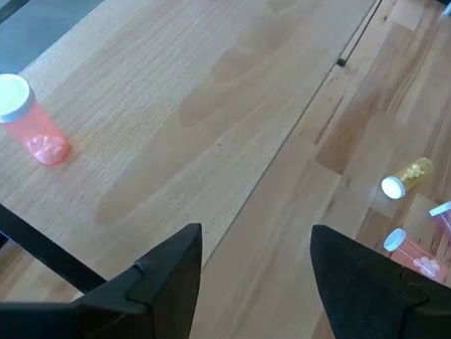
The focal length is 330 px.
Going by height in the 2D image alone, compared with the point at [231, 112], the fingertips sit lower.
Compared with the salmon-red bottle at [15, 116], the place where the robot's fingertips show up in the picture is lower.
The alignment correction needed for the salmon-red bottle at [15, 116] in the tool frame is 12.2 cm to the left and 3.2 cm up.
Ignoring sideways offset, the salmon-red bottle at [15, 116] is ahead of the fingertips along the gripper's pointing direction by 7.0 cm.
